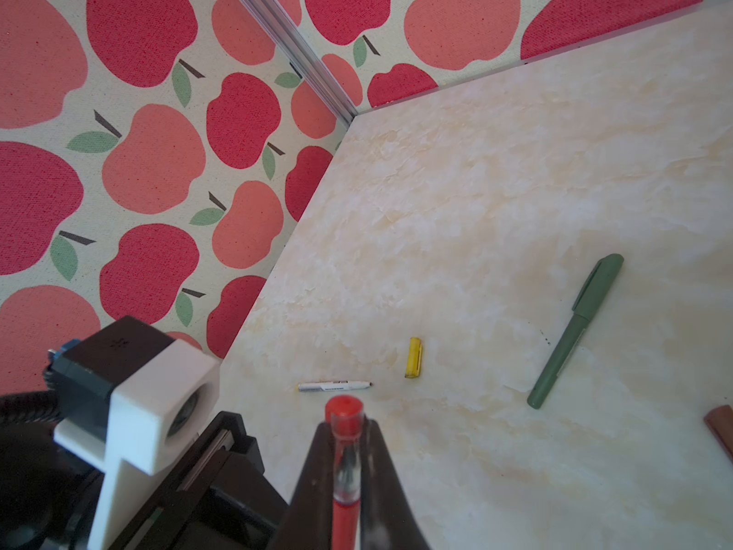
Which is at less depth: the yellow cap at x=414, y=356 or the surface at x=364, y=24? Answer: The yellow cap at x=414, y=356
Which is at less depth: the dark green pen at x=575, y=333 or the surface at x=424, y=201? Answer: The dark green pen at x=575, y=333
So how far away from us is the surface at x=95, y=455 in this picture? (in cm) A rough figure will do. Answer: 10 centimetres
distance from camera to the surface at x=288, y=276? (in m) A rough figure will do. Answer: 0.59 metres
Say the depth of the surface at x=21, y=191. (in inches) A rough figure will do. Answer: 16 inches
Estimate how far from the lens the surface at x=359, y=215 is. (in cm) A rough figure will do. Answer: 54 centimetres
